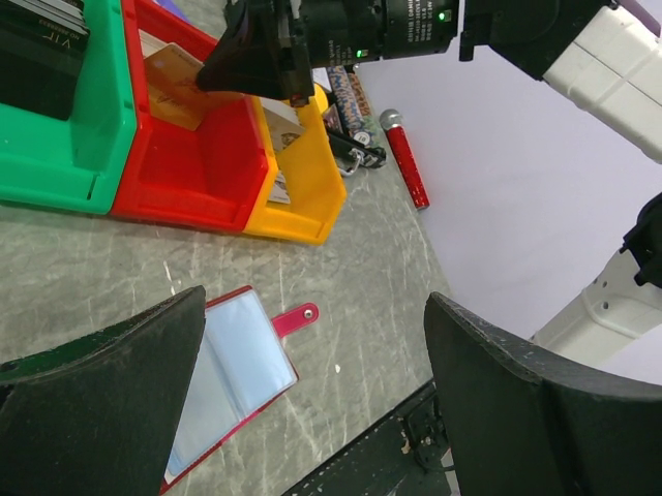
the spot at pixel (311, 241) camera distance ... 45.5 centimeters
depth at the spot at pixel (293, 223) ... 42.4 centimeters
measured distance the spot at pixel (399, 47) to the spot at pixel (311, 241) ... 22.7 centimeters
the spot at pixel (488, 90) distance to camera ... 78.1 centimeters
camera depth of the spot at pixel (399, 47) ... 28.8 centimeters
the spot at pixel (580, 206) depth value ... 69.8 centimeters
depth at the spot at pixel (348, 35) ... 28.0 centimeters
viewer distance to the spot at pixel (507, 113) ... 76.2 centimeters
